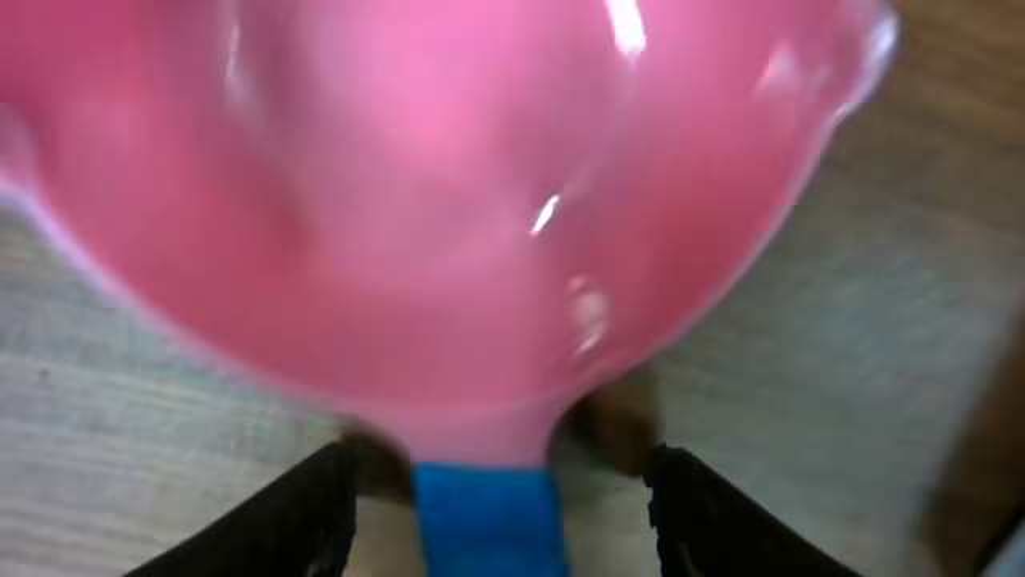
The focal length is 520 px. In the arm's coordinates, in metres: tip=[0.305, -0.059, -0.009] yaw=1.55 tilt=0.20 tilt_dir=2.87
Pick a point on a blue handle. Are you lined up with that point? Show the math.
Blue handle: pixel (489, 512)
Where the gripper would land: (508, 474)
Gap right in the picture ≈ -0.003 m
Gap up in the picture ≈ -0.001 m
Picture right, in the arm's axes = (cos(yaw), sin(yaw)) = (cos(1.55), sin(1.55)) = (0.021, 1.000)
Picture up, in the arm's axes = (-sin(yaw), cos(yaw)) = (-1.000, 0.021)
Move = gap right · picture right + gap up · picture up = -0.003 · (0.021, 1.000) + (-0.001) · (-1.000, 0.021) = (0.001, -0.003) m
New position = tip + move = (0.305, -0.059) + (0.001, -0.003) = (0.306, -0.062) m
Distance to move = √(0.001² + (-0.003)²) = 0.003 m
Lined up (within 0.02 m)? 0.003 < 0.02, so yes
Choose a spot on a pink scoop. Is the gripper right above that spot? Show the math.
Pink scoop: pixel (433, 199)
Where the gripper would land: (508, 474)
Gap right in the picture ≈ -0.012 m
Gap up in the picture ≈ 0.050 m
Picture right, in the arm's axes = (cos(yaw), sin(yaw)) = (cos(1.55), sin(1.55)) = (0.021, 1.000)
Picture up, in the arm's axes = (-sin(yaw), cos(yaw)) = (-1.000, 0.021)
Move = gap right · picture right + gap up · picture up = -0.012 · (0.021, 1.000) + 0.050 · (-1.000, 0.021) = (-0.050, -0.011) m
New position = tip + move = (0.305, -0.059) + (-0.050, -0.011) = (0.255, -0.070) m
Distance to move = √((-0.050)² + (-0.011)²) = 0.051 m
Lined up (within 0.02 m)? 0.051 ≥ 0.02, so no
